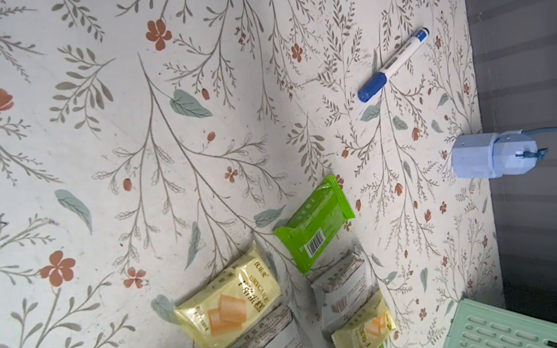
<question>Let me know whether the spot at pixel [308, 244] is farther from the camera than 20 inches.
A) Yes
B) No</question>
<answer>B</answer>
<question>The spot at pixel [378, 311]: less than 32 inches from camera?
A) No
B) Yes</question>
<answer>B</answer>
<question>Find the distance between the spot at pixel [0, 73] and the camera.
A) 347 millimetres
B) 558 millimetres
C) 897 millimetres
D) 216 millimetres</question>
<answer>D</answer>
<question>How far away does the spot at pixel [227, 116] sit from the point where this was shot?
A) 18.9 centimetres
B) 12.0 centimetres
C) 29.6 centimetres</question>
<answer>C</answer>
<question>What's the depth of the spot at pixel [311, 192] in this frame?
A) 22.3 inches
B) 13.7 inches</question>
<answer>B</answer>
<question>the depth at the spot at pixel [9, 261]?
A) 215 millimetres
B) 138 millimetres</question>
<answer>A</answer>
